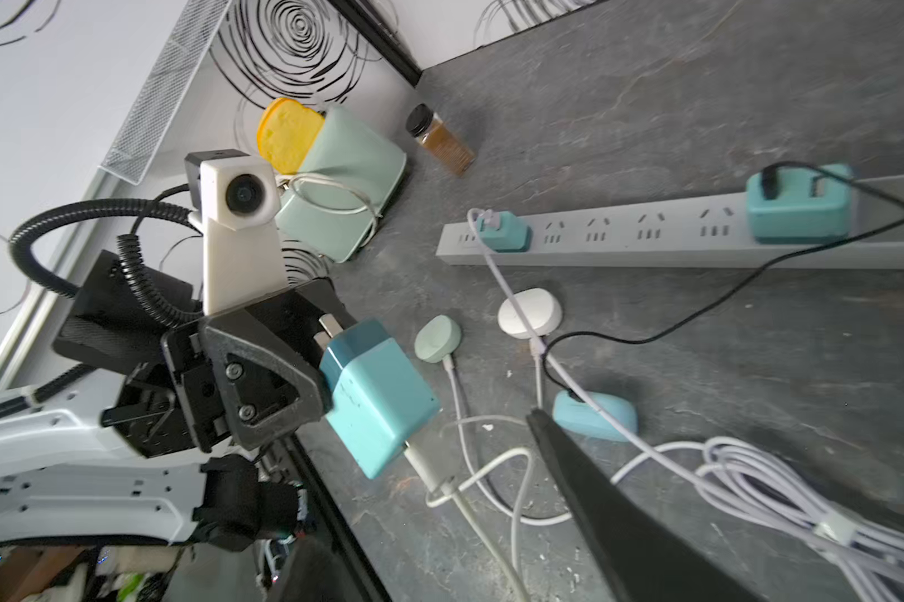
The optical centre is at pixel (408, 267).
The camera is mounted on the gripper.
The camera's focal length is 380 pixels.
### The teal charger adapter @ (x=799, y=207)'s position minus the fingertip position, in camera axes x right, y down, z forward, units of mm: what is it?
(236, -84, 131)

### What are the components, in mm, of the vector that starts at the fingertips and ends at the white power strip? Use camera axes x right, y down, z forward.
(229, -77, 206)

